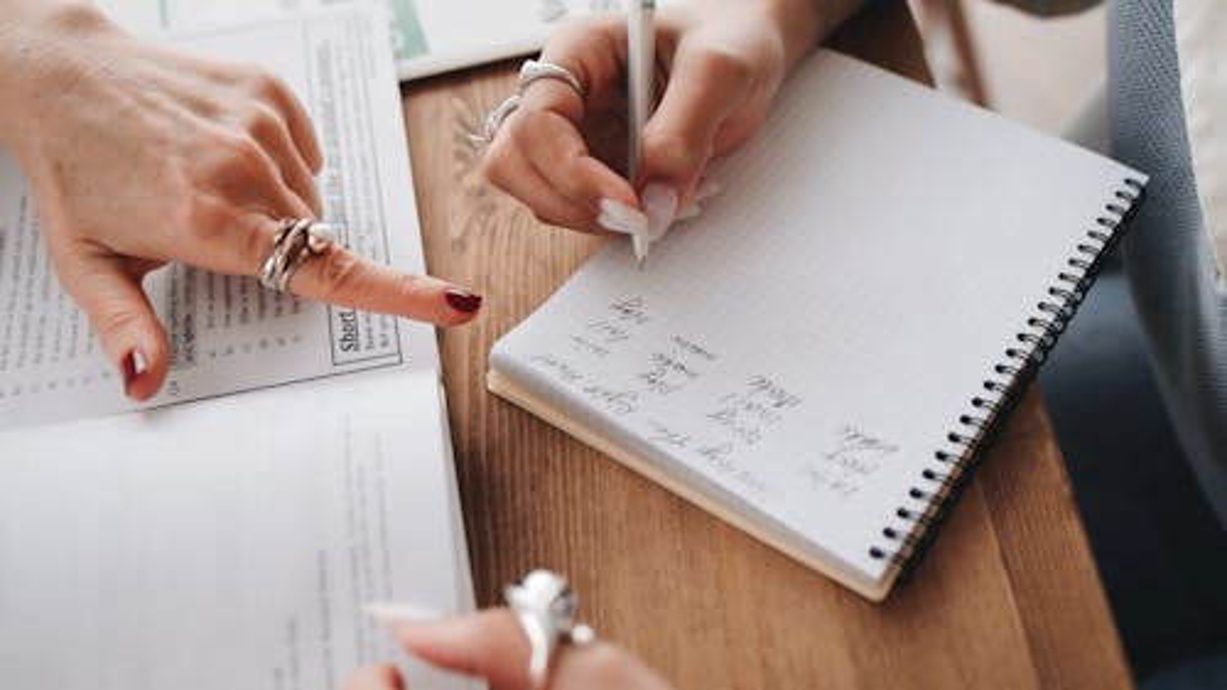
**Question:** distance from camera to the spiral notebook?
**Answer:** 50 centimetres

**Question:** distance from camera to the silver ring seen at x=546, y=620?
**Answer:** 41 centimetres

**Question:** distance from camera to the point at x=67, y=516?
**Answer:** 46 centimetres

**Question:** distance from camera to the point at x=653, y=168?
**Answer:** 51 centimetres

